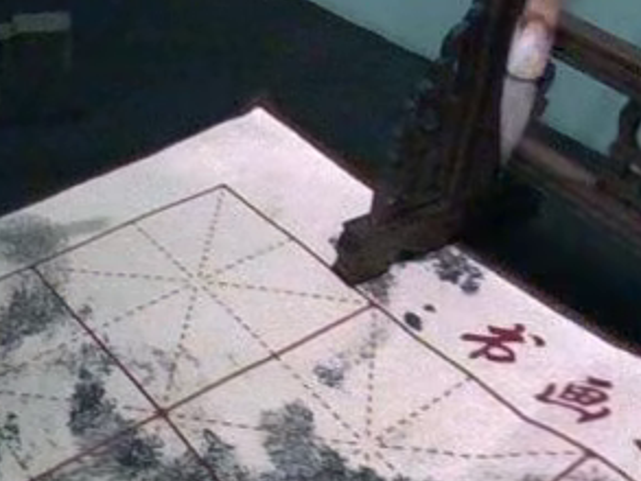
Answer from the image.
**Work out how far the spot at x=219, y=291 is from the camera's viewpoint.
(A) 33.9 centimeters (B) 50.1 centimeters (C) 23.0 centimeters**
(A)

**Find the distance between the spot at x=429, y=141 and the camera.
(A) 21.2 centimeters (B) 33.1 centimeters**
(B)

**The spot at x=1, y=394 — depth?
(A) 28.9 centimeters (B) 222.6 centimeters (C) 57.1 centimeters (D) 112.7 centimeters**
(A)

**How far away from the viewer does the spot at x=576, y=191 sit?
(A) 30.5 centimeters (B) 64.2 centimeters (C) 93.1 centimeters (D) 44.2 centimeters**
(A)

